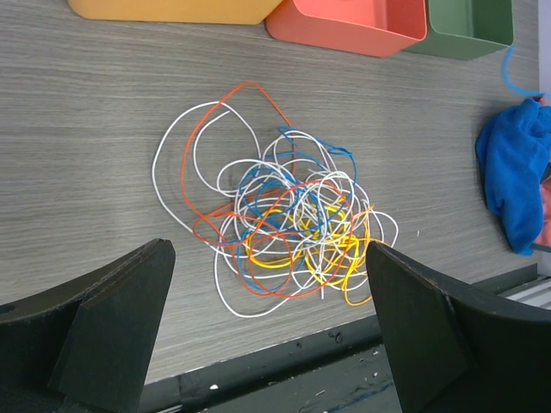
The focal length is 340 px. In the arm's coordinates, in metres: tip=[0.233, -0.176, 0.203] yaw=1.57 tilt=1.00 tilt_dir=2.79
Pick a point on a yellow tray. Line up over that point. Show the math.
Yellow tray: at (232, 12)
Where the gripper would land: (173, 233)
Offset right in the picture ≈ 0.043 m
Offset up in the picture ≈ 0.204 m
Picture right, in the arm's axes = (cos(yaw), sin(yaw)) = (cos(1.57), sin(1.57)) = (0.001, 1.000)
Picture up, in the arm's axes = (-sin(yaw), cos(yaw)) = (-1.000, 0.001)
Move = offset right × picture right + offset up × picture up = 0.043 × (0.001, 1.000) + 0.204 × (-1.000, 0.001) = (-0.204, 0.043) m
Target = tip + move = (0.233, -0.176) + (-0.204, 0.043) = (0.029, -0.133) m
Distance to move = √((-0.204)² + 0.043²) = 0.208 m
Lined up before the move (within 0.02 m)? 0.208 ≥ 0.02, so no
